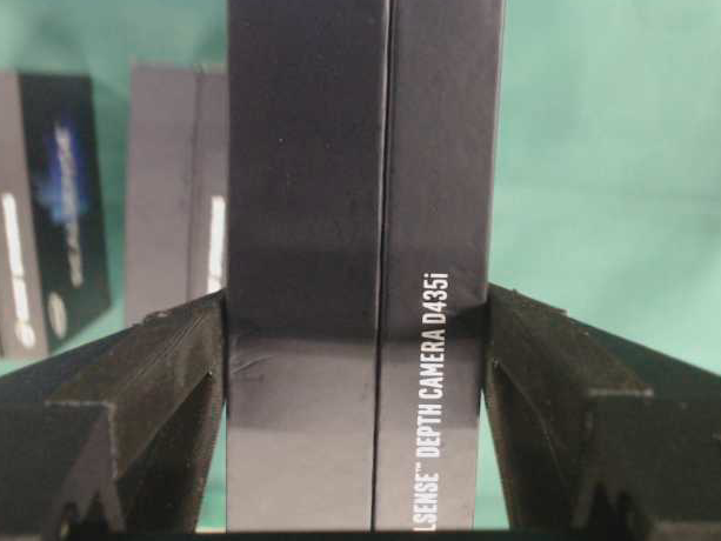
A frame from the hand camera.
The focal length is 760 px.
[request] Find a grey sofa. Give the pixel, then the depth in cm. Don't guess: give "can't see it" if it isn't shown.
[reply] can't see it
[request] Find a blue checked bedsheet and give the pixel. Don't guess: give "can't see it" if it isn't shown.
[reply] can't see it
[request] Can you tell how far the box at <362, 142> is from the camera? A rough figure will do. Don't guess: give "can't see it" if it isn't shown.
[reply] 14 centimeters
